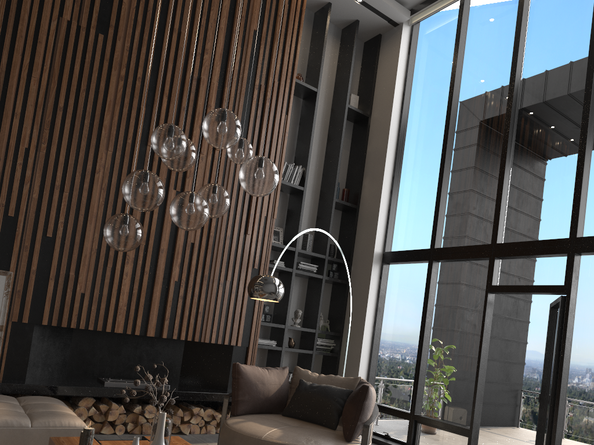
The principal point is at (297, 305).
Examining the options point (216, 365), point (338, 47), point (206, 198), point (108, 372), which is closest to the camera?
point (206, 198)

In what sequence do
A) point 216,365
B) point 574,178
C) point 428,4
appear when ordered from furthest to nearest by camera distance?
point 428,4
point 216,365
point 574,178

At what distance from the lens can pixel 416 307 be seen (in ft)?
21.3

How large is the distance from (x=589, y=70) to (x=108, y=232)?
4833 mm

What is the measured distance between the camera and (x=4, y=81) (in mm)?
4599

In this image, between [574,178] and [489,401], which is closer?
[574,178]

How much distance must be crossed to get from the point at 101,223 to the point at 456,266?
13.2ft

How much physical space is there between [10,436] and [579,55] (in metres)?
6.24

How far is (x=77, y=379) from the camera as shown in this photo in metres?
5.35

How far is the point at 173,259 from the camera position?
5547mm

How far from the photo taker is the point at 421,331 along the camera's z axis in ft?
20.5

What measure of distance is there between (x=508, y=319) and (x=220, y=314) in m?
6.29

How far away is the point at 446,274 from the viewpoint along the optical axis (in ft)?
20.3

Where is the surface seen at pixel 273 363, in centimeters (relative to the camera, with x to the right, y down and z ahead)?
(-31, 77, 672)

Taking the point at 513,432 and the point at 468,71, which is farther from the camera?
the point at 513,432

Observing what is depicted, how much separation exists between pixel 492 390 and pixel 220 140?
8280 millimetres

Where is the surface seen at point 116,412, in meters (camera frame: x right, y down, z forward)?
(-1.81, 1.07, 5.07)

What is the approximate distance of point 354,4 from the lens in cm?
684

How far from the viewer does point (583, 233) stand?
492 centimetres

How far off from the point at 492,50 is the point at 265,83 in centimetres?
276

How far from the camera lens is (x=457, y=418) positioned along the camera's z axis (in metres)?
5.77

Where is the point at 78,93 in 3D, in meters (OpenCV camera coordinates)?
(-2.13, -2.07, 4.96)

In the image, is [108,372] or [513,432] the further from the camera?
[513,432]
